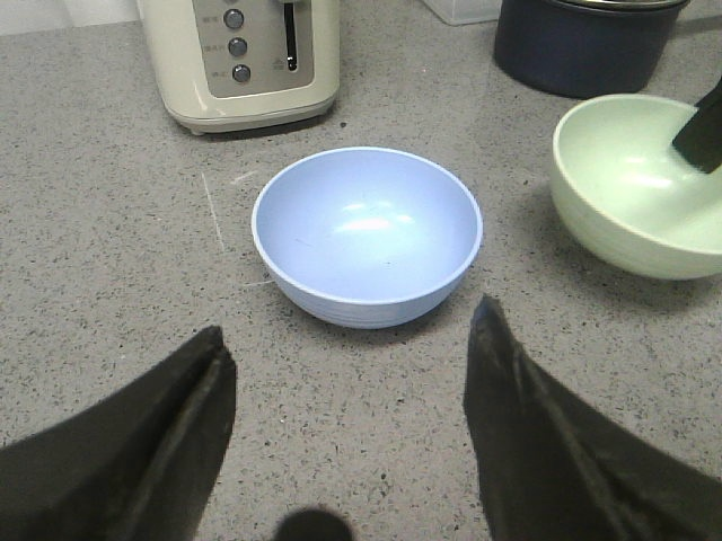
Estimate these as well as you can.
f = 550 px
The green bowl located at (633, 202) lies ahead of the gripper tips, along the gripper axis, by 26.3 cm.
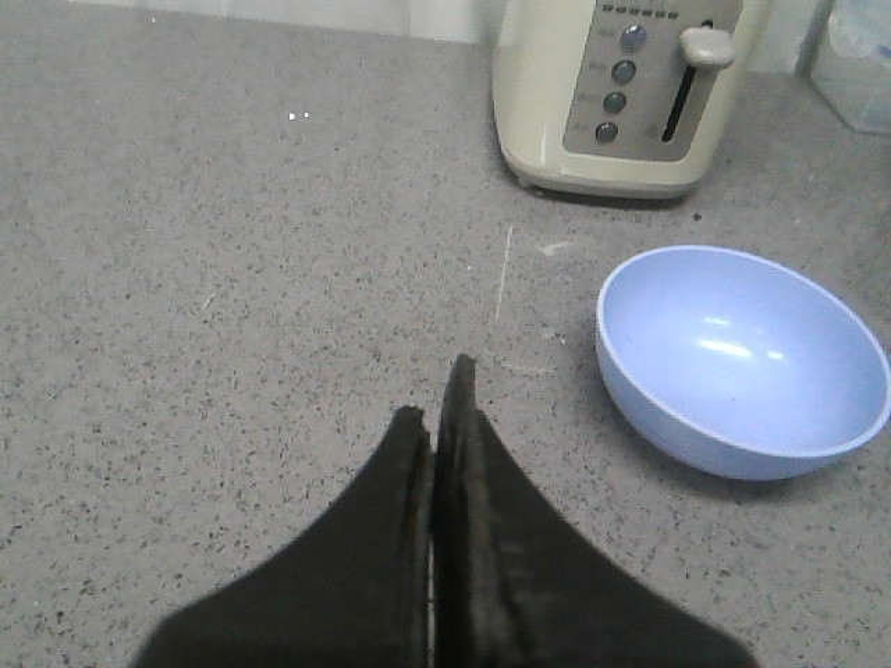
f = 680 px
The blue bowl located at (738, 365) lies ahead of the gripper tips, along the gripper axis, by 23.5 cm.
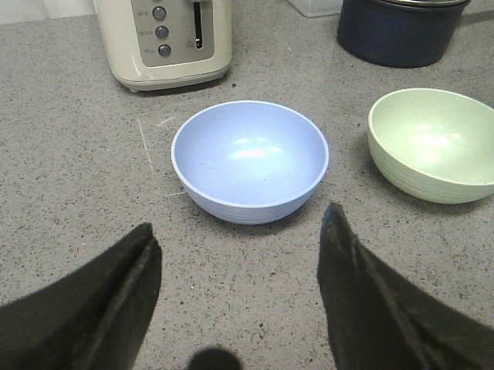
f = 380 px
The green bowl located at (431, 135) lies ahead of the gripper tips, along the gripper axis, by 27.4 cm.
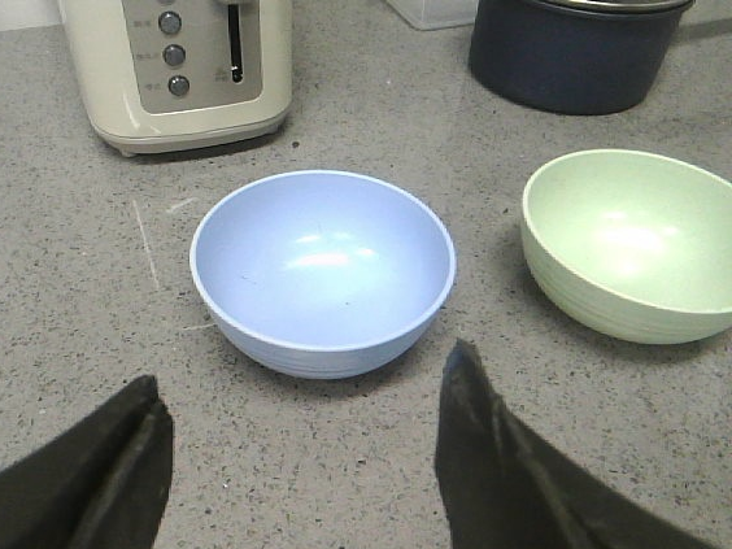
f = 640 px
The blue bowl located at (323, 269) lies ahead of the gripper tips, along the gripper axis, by 25.8 cm.
